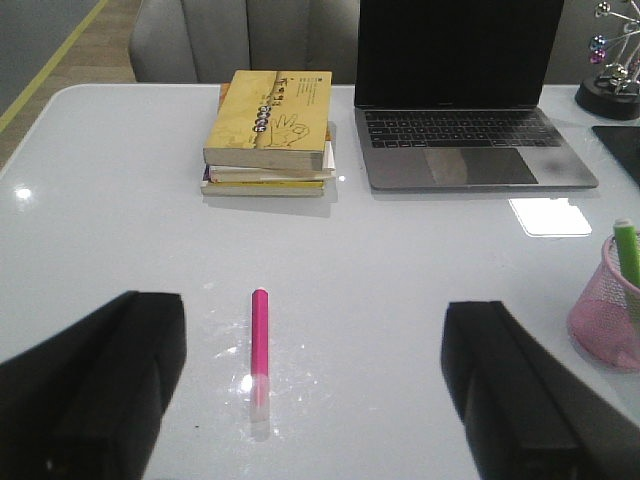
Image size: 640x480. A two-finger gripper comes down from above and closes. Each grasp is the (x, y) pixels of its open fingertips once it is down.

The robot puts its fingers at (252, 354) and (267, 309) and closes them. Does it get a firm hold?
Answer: No

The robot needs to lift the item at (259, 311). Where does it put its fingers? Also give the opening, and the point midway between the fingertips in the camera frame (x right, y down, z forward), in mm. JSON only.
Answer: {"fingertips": [[240, 335], [279, 332]], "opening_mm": 37, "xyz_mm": [-57, 110, 463]}

